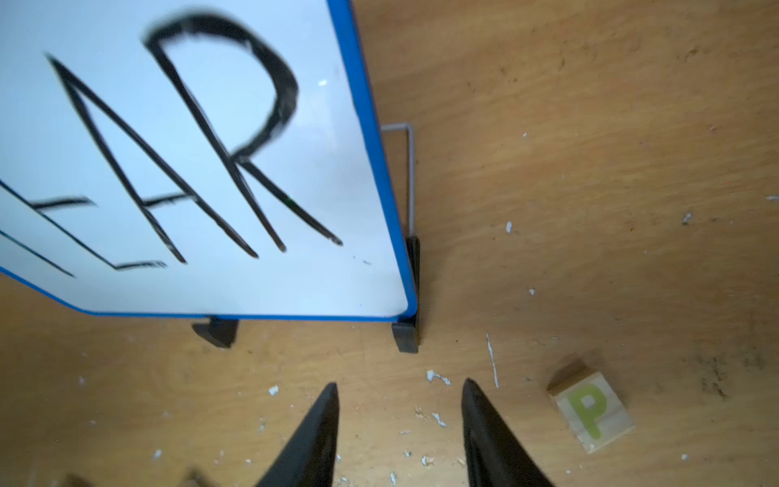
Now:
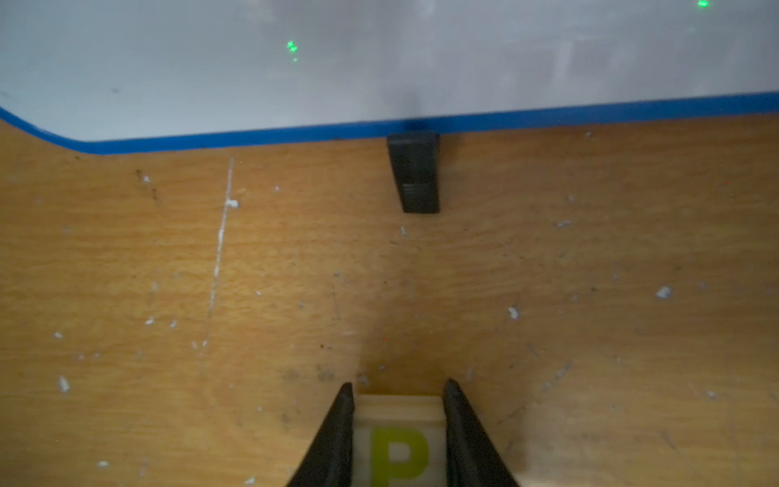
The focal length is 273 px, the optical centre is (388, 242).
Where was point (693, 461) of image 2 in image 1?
[341, 358]
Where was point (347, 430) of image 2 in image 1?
on the gripper
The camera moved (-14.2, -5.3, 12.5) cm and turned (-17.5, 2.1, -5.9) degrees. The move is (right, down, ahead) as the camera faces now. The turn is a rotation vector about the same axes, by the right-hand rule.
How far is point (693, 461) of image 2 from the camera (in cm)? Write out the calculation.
Same point in image 1: (341, 358)
Lens distortion: small, but non-square pixels can throw off triangulation
Estimated depth ≈ 8.5 cm
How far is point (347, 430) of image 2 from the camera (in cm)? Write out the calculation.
Same point in image 1: it moves with the camera, so can't triangulate
Estimated depth ≈ 7.7 cm
